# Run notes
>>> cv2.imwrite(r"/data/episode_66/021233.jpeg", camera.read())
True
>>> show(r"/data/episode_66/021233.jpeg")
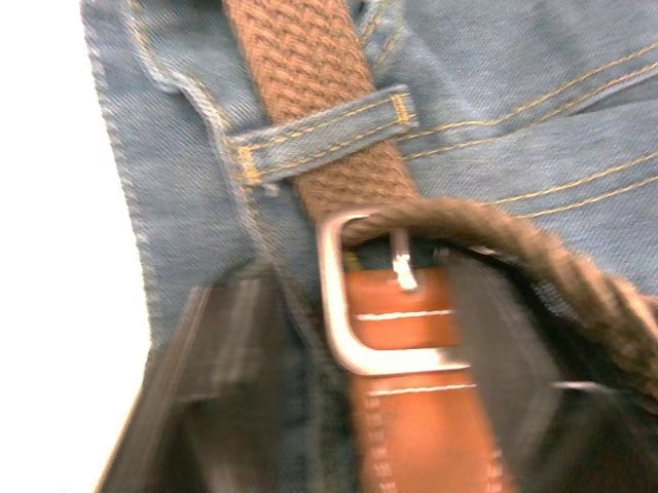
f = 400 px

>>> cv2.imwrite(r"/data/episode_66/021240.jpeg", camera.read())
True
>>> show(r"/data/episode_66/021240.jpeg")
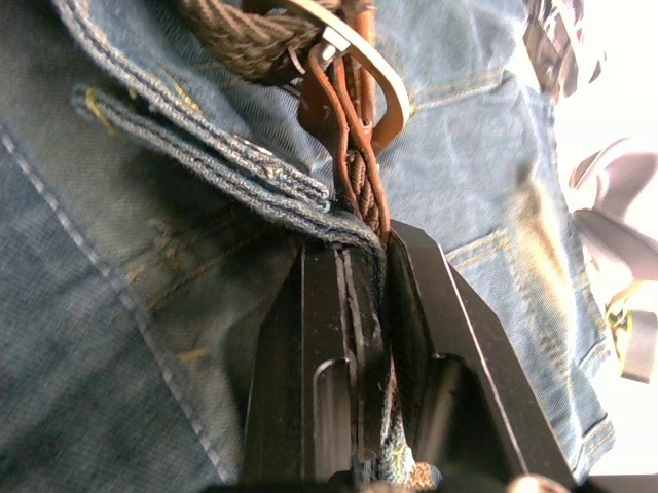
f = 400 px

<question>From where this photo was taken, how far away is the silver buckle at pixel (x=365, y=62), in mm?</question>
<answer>Maybe 83 millimeters.</answer>
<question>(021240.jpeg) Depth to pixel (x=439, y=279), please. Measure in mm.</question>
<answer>69 millimeters.</answer>
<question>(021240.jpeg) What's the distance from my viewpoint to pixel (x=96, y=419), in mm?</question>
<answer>81 millimeters.</answer>
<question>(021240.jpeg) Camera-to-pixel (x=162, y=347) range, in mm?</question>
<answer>Pixel (x=162, y=347) sits about 88 millimeters away.</answer>
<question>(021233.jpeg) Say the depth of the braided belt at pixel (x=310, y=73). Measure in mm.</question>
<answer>Depth: 110 millimeters.</answer>
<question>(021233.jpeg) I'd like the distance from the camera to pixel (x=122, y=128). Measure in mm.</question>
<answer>It's about 111 millimeters away.</answer>
